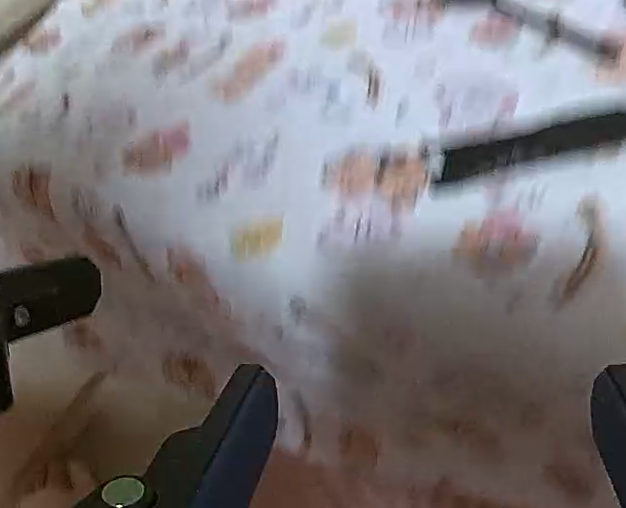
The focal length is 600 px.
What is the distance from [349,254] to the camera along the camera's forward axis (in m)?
0.18

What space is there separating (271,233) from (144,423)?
21.04 inches

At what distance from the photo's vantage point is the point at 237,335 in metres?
0.23

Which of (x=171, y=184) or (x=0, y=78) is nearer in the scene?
(x=171, y=184)

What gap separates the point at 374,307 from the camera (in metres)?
0.17

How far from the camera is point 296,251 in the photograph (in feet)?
0.60

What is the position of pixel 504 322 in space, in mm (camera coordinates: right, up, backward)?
(50, -18, -150)

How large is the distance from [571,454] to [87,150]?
233 millimetres

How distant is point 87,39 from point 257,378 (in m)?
0.33

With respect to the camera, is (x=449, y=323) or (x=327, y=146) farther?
(x=327, y=146)

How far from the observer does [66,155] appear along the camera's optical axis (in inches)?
10.27

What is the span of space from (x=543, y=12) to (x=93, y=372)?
0.61 metres

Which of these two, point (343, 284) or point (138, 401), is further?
point (138, 401)

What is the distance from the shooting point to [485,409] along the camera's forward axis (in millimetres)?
164

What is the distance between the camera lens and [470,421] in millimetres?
175

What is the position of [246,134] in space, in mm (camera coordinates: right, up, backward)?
(-27, 47, -233)

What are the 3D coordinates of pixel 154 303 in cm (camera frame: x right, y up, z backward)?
(-6.9, -2.2, -25.0)

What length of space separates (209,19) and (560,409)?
28.3cm

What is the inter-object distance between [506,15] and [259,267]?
17.2cm

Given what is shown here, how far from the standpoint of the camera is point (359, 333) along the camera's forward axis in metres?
0.17

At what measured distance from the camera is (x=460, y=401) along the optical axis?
6.64 inches

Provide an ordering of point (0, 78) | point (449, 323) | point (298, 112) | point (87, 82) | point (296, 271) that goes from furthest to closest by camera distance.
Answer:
point (0, 78), point (87, 82), point (298, 112), point (296, 271), point (449, 323)

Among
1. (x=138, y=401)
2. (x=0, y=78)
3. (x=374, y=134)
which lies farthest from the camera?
(x=138, y=401)
